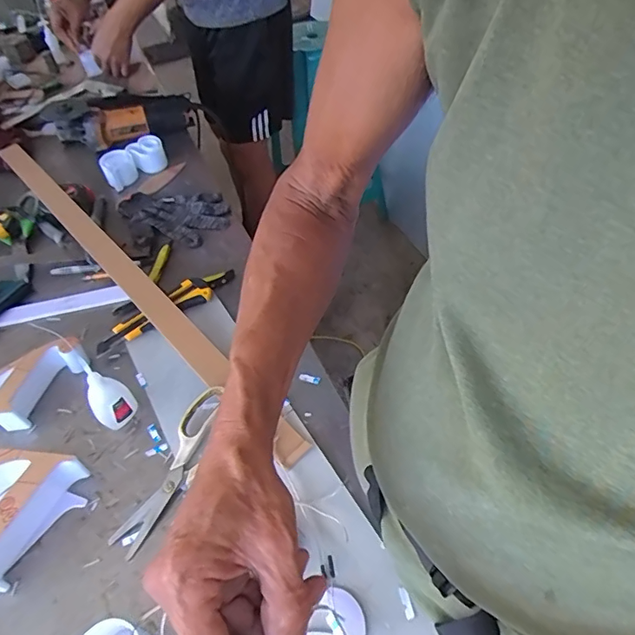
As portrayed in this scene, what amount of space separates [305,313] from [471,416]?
0.156m

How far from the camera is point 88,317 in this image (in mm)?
688

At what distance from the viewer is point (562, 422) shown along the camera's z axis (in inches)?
9.69

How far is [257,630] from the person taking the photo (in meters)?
0.261

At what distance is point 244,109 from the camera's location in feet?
4.163

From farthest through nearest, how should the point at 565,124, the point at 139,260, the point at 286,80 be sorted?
the point at 286,80 → the point at 139,260 → the point at 565,124

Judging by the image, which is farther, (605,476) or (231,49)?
(231,49)

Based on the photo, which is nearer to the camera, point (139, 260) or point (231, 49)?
point (139, 260)

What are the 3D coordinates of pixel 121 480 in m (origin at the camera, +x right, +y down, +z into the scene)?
(-0.210, 0.174, 0.518)

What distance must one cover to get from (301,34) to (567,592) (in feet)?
5.564

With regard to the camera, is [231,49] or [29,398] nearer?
[29,398]

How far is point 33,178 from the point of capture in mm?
892

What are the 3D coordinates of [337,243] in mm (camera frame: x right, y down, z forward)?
(17, -63, 409)

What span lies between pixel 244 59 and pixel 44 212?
67.1 centimetres

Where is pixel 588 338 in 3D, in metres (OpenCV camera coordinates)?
(0.122, 0.010, 0.217)

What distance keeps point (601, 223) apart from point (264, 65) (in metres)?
1.260

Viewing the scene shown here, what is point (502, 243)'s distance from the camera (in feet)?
0.786

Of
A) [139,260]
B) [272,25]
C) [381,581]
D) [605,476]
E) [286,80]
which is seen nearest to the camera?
[605,476]

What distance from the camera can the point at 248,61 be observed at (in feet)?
3.981

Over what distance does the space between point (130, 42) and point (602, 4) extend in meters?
1.359

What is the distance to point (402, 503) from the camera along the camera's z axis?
1.031ft

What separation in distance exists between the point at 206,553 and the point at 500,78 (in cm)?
26.0

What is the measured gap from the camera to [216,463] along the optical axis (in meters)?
0.276
